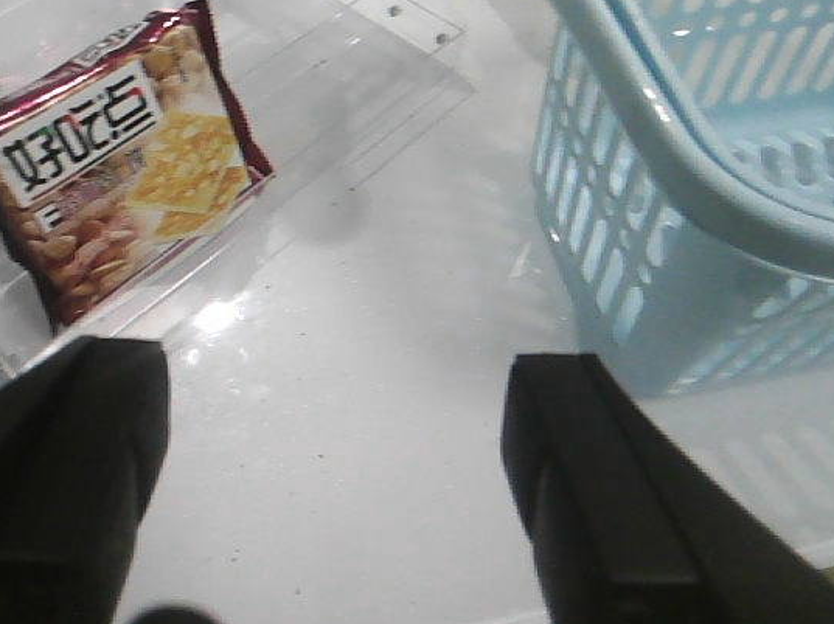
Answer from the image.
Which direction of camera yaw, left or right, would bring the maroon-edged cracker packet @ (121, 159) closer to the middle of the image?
left
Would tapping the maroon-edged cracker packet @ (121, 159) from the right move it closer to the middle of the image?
no
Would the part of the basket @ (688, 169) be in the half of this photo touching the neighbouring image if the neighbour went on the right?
yes
